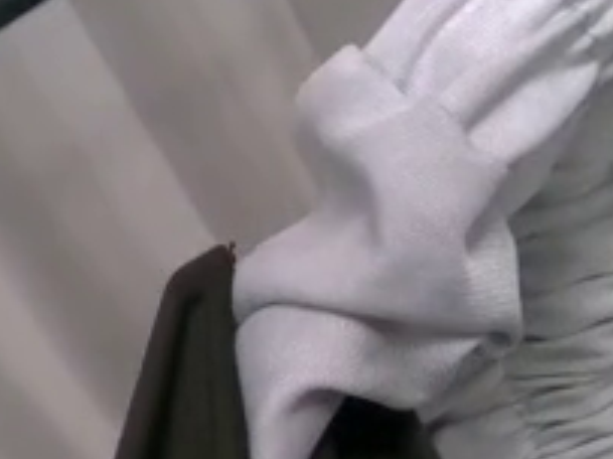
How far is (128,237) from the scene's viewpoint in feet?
3.819

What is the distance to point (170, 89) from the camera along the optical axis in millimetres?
1118

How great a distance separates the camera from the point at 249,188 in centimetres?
121.5

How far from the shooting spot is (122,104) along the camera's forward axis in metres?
1.098

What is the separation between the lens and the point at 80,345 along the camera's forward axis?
3.841ft

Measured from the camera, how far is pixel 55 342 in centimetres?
115.4

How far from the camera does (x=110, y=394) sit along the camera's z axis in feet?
3.985
